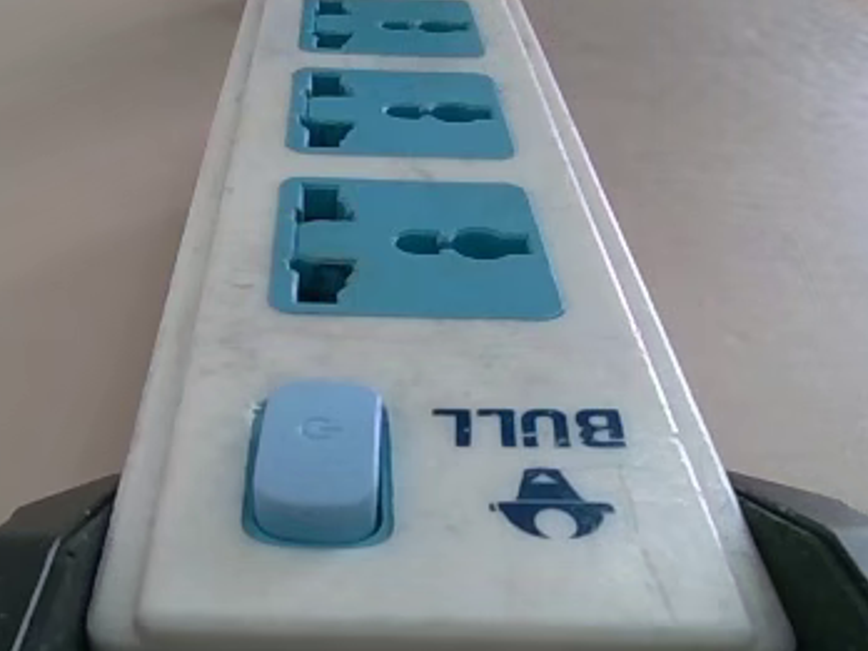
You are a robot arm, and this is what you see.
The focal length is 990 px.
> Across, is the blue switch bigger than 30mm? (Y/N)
N.
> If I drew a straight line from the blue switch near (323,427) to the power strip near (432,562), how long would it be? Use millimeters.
16
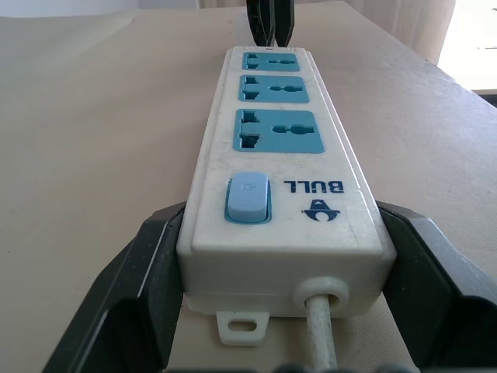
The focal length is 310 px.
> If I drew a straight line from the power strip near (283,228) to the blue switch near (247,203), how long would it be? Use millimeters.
12
